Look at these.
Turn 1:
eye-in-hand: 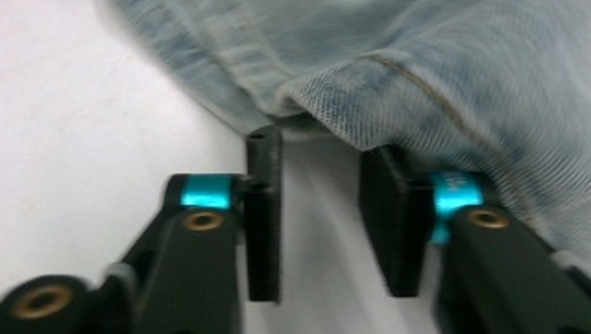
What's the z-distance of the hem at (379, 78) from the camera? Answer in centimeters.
10.3 centimetres
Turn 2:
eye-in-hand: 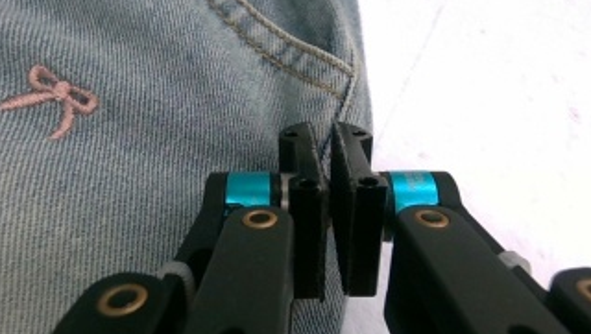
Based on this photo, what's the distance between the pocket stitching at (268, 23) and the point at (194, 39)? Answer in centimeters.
2.2 centimetres
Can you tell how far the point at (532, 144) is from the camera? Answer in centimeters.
14.0 centimetres
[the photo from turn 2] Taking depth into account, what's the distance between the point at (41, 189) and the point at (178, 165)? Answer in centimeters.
3.1 centimetres
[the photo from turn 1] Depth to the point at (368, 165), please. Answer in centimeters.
10.8 centimetres
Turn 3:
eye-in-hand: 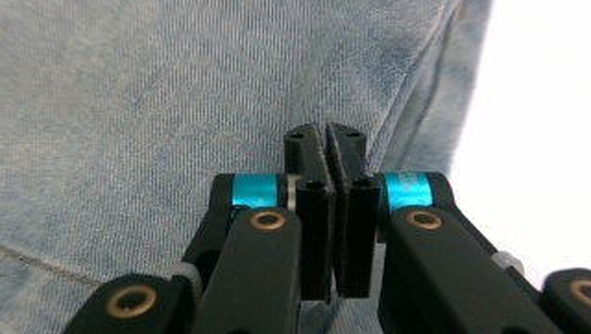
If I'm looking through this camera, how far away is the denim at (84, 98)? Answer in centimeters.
15.6 centimetres
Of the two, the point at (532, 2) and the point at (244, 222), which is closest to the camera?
the point at (244, 222)
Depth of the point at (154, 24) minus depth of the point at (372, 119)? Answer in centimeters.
3.1 centimetres
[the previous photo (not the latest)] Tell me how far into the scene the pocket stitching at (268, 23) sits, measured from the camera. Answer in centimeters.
12.0 centimetres
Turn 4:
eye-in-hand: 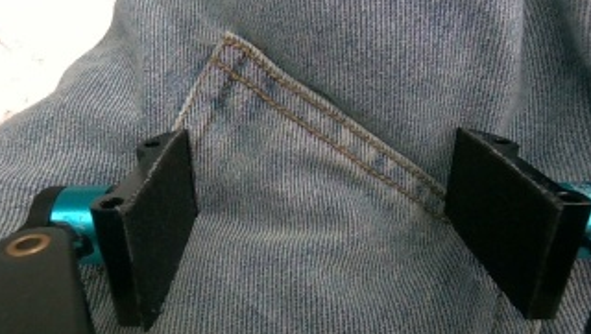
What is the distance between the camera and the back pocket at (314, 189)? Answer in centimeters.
9.3 centimetres
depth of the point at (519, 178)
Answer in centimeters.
7.7 centimetres
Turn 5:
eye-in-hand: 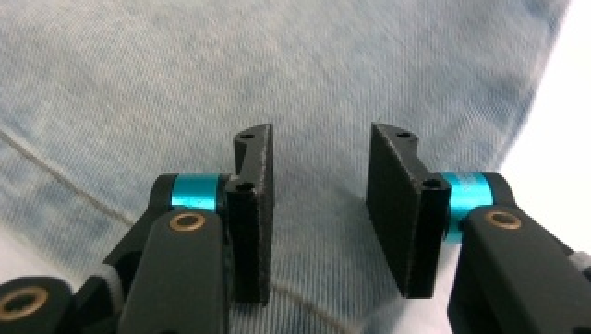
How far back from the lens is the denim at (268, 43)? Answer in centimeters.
11.5 centimetres
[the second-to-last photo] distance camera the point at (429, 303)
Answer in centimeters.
8.7 centimetres
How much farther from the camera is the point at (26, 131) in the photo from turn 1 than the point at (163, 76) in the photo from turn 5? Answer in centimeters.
4.0 centimetres
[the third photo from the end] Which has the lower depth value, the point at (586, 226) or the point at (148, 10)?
the point at (586, 226)
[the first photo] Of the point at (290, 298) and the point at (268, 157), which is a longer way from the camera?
the point at (290, 298)
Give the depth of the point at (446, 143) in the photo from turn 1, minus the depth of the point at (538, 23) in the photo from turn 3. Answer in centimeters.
-7.4 centimetres
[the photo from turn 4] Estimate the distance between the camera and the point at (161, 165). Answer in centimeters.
8.0 centimetres
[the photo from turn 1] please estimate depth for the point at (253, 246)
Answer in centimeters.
8.6 centimetres
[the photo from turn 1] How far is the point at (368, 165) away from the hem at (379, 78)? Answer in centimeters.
2.3 centimetres
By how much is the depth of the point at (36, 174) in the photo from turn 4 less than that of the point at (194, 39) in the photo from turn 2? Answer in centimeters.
2.4 centimetres
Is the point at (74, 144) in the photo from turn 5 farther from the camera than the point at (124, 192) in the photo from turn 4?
yes
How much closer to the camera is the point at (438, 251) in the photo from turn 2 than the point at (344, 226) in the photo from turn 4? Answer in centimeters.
2.7 centimetres
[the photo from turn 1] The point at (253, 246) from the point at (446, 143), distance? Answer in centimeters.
5.4 centimetres
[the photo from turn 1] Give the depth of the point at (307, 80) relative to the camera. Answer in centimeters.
11.4 centimetres
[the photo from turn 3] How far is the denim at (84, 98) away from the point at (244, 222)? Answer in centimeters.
11.6 centimetres
